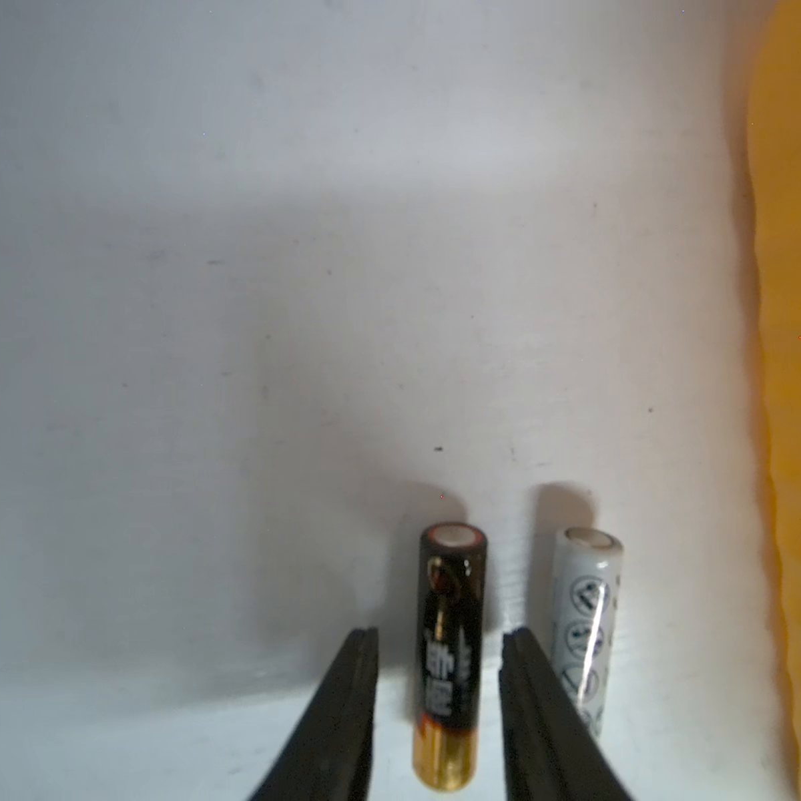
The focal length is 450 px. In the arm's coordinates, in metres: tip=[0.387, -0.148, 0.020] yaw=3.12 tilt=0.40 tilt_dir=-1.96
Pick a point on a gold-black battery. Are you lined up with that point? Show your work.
Gold-black battery: pixel (451, 546)
Going straight down, the gripper lands at: (443, 647)
Gap right in the picture: about 0.001 m
Gap up in the picture: about 0.023 m
Picture right, in the arm's axes = (cos(yaw), sin(yaw)) = (cos(3.12), sin(3.12)) = (-1.000, 0.022)
Picture up, in the arm's axes = (-sin(yaw), cos(yaw)) = (-0.022, -1.000)
Move = gap right * picture right + gap up * picture up = 0.001 * (-1.000, 0.022) + 0.023 * (-0.022, -1.000) = (-0.002, -0.023) m
Goal = tip + move = (0.387, -0.148) + (-0.002, -0.023) = (0.385, -0.171) m
Distance to move = sqrt((-0.002)^2 + (-0.023)^2) = 0.023 m
Lined up (within 0.02 m)? 0.023 >= 0.02, so no
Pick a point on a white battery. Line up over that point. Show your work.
White battery: pixel (589, 552)
Going straight down, the gripper lands at: (443, 647)
Gap right in the picture: about 0.029 m
Gap up in the picture: about 0.022 m
Picture right, in the arm's axes = (cos(yaw), sin(yaw)) = (cos(3.12), sin(3.12)) = (-1.000, 0.022)
Picture up, in the arm's axes = (-sin(yaw), cos(yaw)) = (-0.022, -1.000)
Move = gap right * picture right + gap up * picture up = 0.029 * (-1.000, 0.022) + 0.022 * (-0.022, -1.000) = (-0.029, -0.021) m
Goal = tip + move = (0.387, -0.148) + (-0.029, -0.021) = (0.358, -0.169) m
Distance to move = sqrt((-0.029)^2 + (-0.021)^2) = 0.036 m
Lined up before the move (within 0.02 m)? 0.036 >= 0.02, so no
